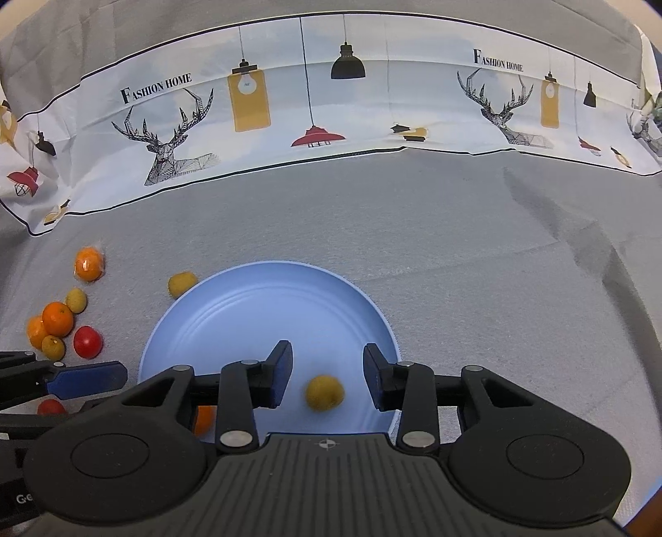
- How wide does the small dull-yellow rounded fruit @ (325, 392) measure? [millimeters] No need to be exact.
- roughly 27mm
- Compare the depth of the small dull-yellow rounded fruit @ (325, 392) and the small yellow fruit @ (77, 299); which is closer to the camera?
- the small dull-yellow rounded fruit
- distance camera the blue plate
[millimeters] No need to be exact.
- roughly 257mm
